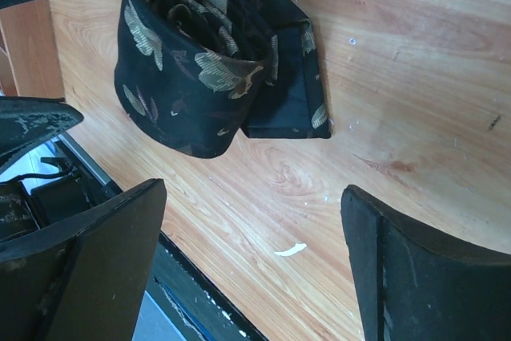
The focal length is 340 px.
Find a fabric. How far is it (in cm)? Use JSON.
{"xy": [217, 70], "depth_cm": 14.2}
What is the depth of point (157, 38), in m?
0.144
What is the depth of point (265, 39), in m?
0.165
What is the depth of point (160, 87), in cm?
15.9
